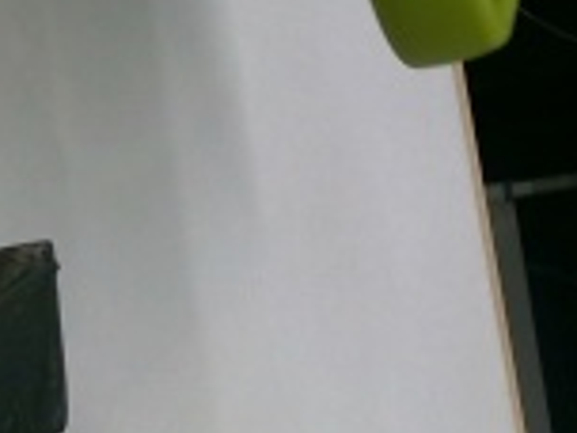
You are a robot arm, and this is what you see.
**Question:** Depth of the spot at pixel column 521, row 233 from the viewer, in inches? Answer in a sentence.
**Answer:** The spot at pixel column 521, row 233 sits about 69 in away.

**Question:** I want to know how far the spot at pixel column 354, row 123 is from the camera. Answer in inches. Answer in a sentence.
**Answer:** I'd say 12 in.

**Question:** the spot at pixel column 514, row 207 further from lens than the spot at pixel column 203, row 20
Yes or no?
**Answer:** Yes.

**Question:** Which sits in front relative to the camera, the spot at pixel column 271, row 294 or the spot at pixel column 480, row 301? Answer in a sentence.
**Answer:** The nearer one is the spot at pixel column 271, row 294.

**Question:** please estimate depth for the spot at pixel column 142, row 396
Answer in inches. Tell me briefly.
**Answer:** Looks like 7 in.

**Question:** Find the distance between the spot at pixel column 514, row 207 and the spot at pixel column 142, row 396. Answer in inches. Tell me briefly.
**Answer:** approx 65 in

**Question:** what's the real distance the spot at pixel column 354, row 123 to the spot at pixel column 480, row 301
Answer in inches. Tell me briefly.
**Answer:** Estimated: 6 in.

